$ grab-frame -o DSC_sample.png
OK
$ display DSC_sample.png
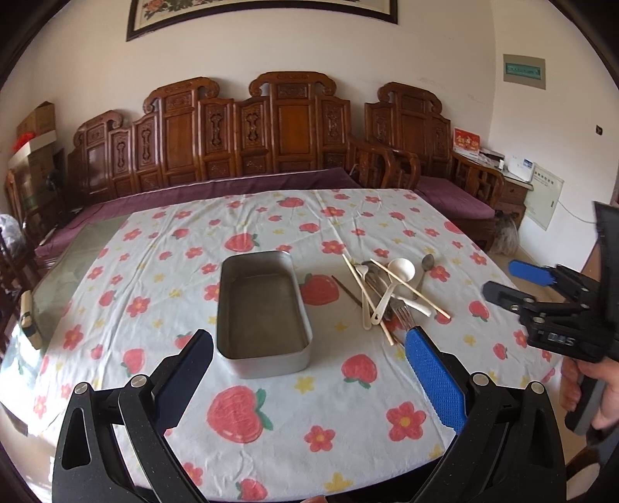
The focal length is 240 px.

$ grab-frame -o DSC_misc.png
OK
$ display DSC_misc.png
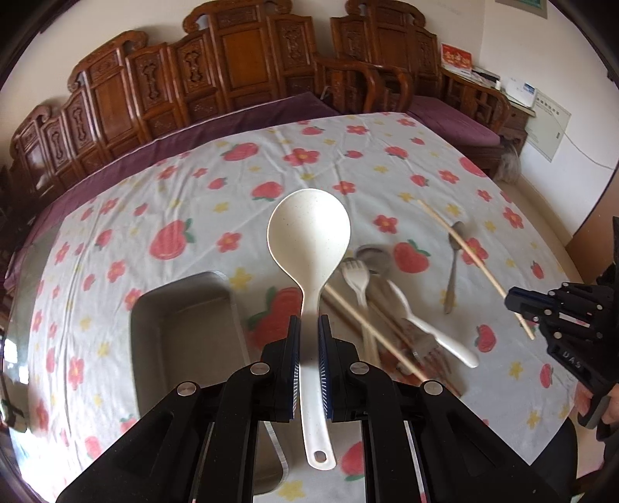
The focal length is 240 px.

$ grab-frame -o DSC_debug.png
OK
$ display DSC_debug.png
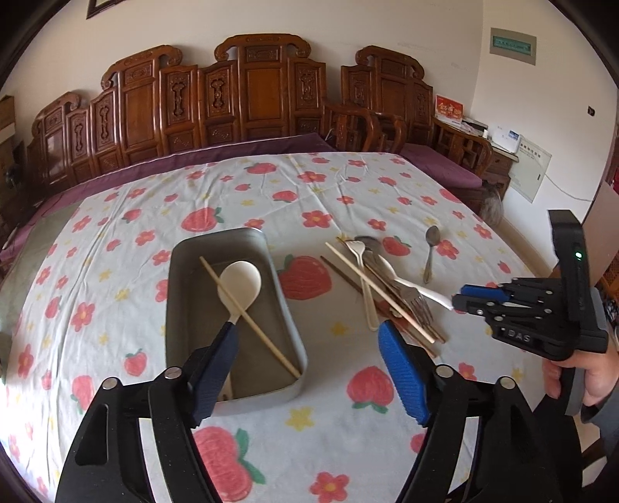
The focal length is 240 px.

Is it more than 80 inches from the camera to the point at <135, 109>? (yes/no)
no

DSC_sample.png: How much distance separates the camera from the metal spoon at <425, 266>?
18.6 inches

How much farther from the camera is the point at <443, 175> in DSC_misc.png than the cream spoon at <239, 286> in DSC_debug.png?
4.6 inches

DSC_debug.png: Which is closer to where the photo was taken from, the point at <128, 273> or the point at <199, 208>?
the point at <128, 273>

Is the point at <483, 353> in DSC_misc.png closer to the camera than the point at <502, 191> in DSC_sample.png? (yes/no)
yes

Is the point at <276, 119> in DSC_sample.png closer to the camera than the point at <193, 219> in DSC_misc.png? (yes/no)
no

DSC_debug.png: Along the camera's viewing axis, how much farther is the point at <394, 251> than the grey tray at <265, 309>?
3.6 inches

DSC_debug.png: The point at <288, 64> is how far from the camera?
37.3 inches

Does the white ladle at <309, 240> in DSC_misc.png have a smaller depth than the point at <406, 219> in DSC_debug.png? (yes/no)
yes

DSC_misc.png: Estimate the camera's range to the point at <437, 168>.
15.7 inches

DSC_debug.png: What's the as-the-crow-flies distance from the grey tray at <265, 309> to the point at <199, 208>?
10.9 inches

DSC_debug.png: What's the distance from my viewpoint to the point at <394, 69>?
41.8 inches

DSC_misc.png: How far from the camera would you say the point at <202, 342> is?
9.2 inches

